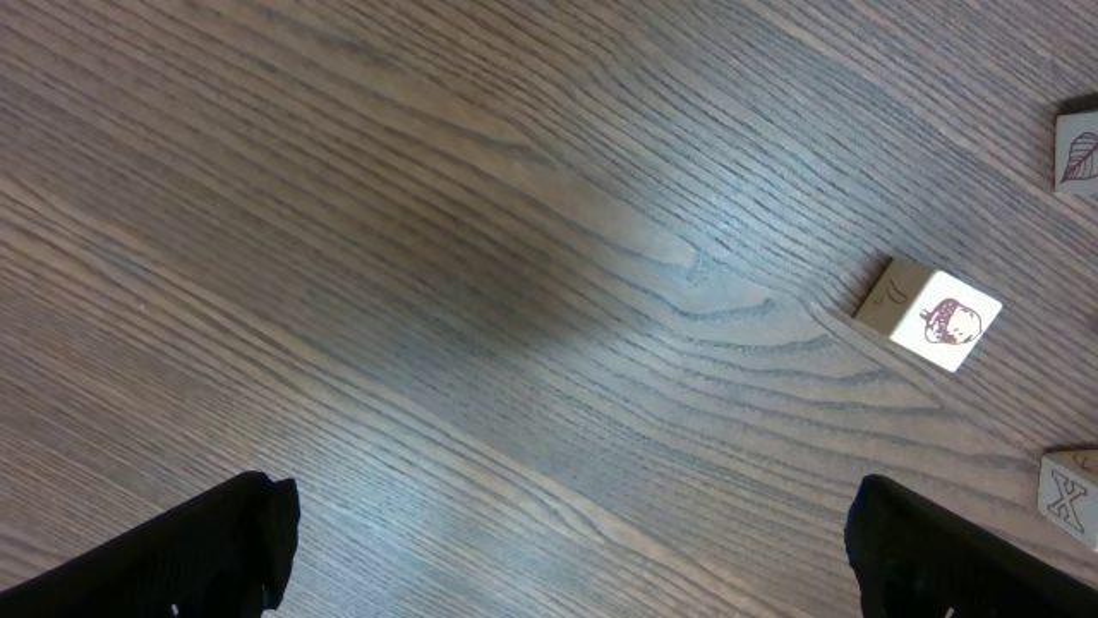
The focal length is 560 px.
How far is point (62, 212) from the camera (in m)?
0.231
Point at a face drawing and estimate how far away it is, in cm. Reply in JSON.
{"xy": [954, 327], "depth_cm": 20.6}
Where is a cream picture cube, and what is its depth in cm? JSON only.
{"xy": [1073, 160], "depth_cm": 21.2}
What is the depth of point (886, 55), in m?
0.213
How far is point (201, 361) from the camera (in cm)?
24.6
